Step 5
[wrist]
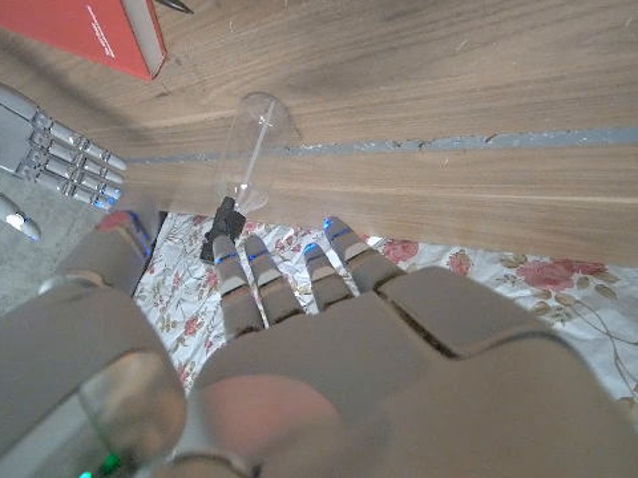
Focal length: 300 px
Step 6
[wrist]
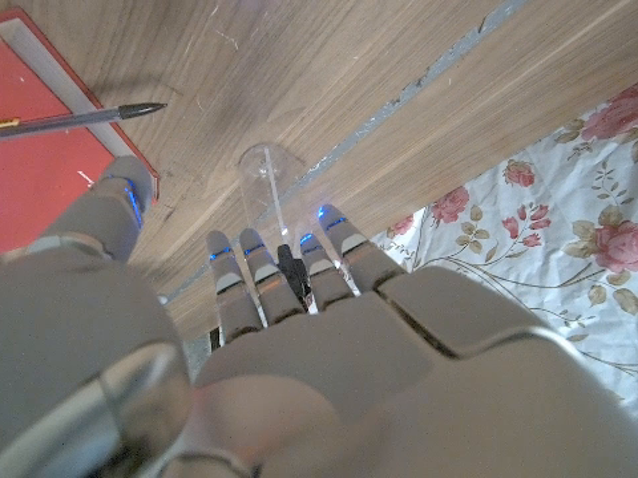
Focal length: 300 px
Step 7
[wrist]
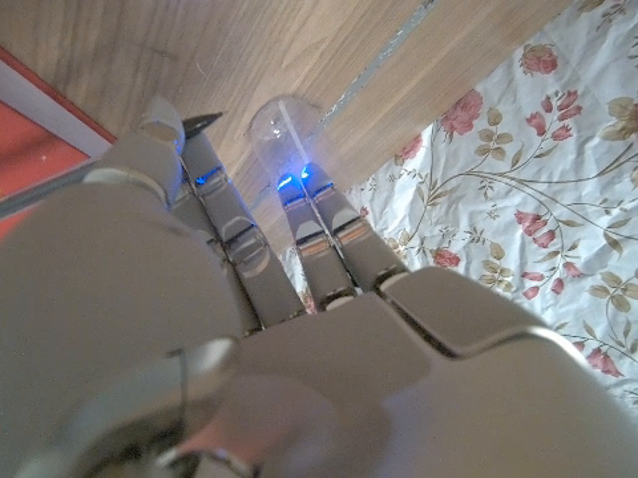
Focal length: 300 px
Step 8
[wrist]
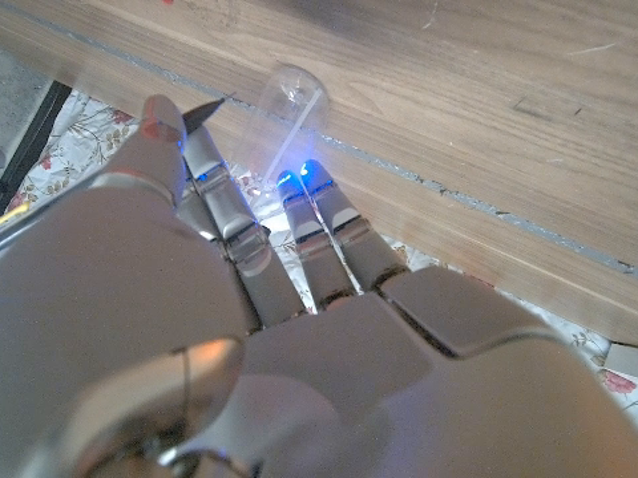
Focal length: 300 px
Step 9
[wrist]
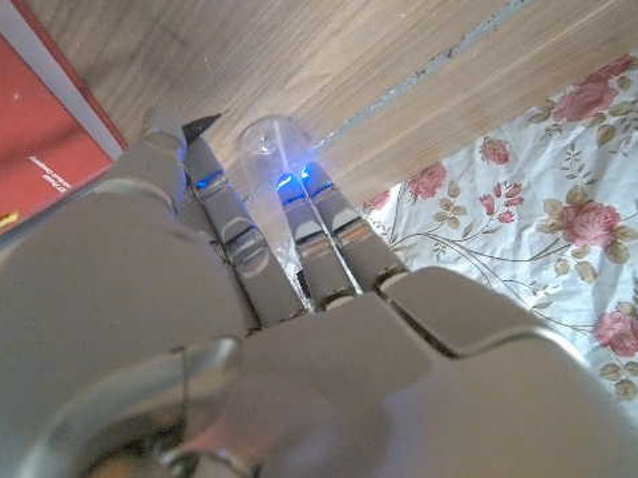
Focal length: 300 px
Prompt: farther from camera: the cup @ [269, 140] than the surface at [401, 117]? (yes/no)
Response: no

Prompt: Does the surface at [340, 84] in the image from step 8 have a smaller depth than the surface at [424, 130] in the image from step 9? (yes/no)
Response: yes

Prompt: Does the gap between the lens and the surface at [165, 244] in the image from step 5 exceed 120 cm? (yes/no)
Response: no

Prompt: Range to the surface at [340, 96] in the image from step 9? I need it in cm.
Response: 27 cm

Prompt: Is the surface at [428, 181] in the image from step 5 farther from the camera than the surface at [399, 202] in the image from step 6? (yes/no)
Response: no

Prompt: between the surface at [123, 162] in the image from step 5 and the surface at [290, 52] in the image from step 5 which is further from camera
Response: the surface at [123, 162] in the image from step 5

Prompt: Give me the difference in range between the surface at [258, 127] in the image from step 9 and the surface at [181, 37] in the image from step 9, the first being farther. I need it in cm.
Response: 9 cm

